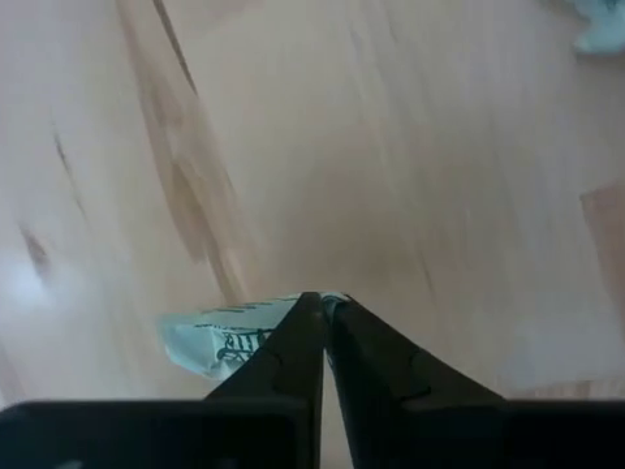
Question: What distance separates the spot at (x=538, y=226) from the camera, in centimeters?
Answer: 11.1 cm

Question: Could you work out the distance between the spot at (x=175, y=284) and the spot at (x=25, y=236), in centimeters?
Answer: 6.4 cm

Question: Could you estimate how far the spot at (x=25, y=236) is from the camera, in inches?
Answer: 5.9 in

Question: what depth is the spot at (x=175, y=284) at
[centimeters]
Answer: 13.8 cm

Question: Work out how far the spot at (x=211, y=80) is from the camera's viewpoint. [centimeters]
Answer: 12.4 cm

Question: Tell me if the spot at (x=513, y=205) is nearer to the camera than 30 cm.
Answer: Yes

